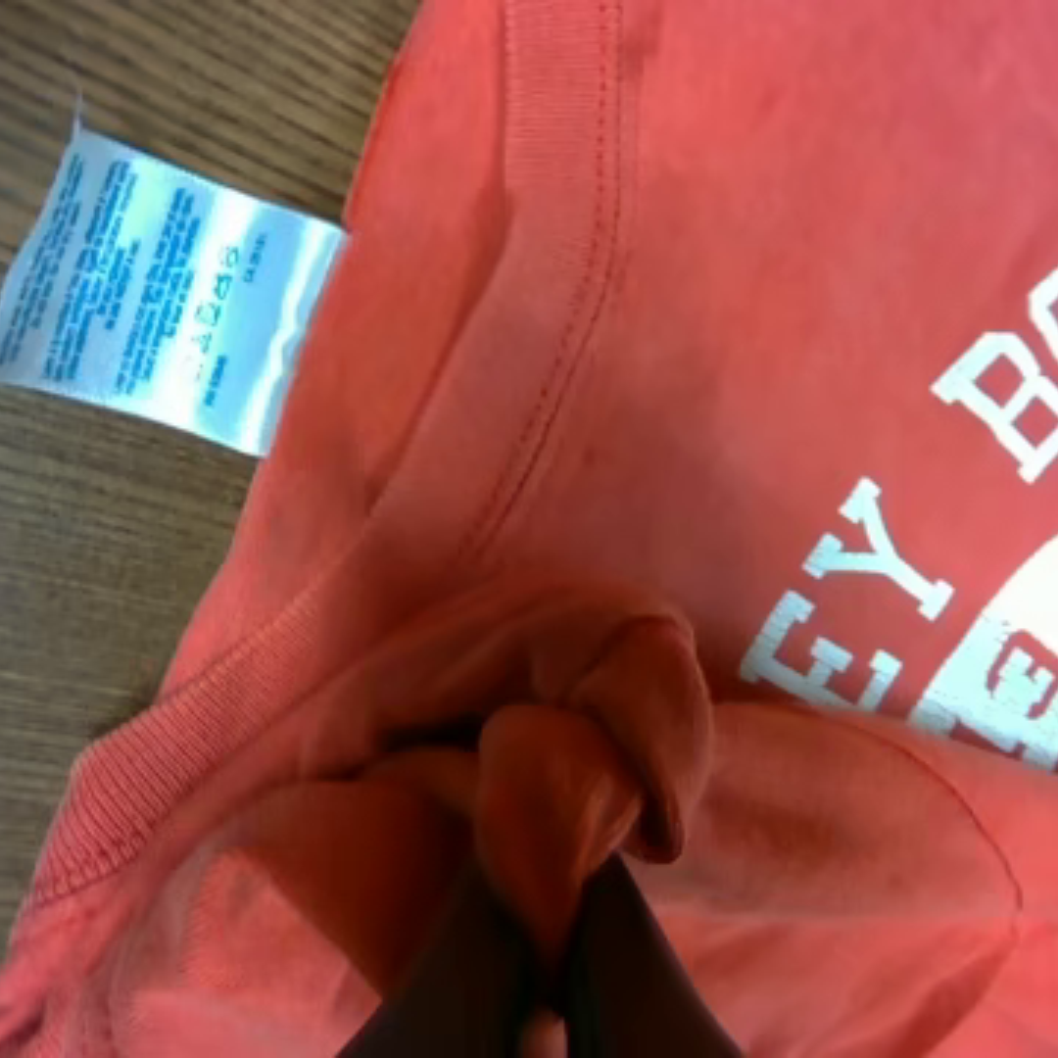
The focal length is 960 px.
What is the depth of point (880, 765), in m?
0.201
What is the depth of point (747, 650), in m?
0.188
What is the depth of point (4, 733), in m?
0.137
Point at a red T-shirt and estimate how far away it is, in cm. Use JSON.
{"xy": [915, 327], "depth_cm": 18.2}
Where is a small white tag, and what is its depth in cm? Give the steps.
Pixel: (163, 280)
Edge pixels: (121, 409), (200, 181)
Apparent span = sqrt((200 - 121)^2 + (409 - 181)^2) = 241 px
Physical span: about 3.3 cm
Distance from the camera = focal length * physical span / apparent span = 960 * 3.3 / 241 = 13.1 cm
